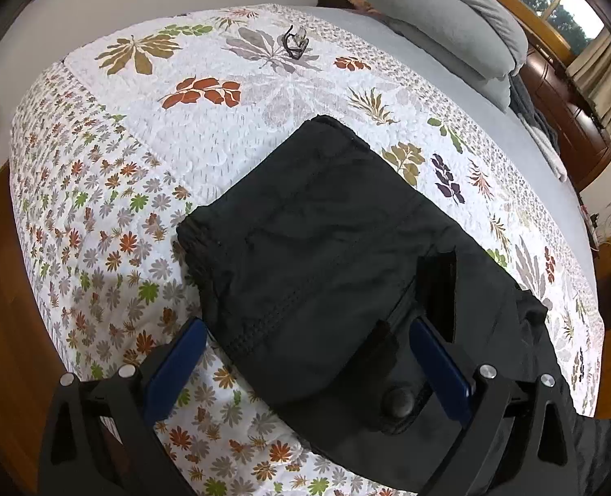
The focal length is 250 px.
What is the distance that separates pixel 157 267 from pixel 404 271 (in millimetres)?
150

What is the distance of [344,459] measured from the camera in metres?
0.102

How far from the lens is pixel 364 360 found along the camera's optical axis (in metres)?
0.114

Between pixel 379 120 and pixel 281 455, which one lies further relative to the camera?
pixel 379 120

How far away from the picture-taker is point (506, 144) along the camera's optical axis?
1.756 feet

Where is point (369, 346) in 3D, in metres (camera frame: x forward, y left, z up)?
(0.117, -0.033, -0.050)

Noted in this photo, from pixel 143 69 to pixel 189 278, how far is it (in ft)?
0.914

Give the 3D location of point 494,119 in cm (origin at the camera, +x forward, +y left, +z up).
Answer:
(60.2, -66.2, 45.4)

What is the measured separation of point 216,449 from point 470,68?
1.220m

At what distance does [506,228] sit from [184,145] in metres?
0.480

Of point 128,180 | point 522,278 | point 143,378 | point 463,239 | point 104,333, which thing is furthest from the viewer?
point 522,278

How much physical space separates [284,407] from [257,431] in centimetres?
3.9

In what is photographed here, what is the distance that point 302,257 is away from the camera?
12.6 centimetres

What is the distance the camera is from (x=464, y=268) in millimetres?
159

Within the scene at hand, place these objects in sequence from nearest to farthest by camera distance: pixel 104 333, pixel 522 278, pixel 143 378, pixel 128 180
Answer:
pixel 143 378 < pixel 104 333 < pixel 128 180 < pixel 522 278

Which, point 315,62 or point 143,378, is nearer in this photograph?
point 143,378

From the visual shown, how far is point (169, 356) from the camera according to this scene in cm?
7.5

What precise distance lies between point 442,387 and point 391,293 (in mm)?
66

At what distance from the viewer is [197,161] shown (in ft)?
0.555

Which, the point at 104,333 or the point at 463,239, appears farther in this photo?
the point at 463,239

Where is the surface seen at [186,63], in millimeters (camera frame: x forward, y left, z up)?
(223, 150, 233)

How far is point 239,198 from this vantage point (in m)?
0.136

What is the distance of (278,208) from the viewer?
136 millimetres
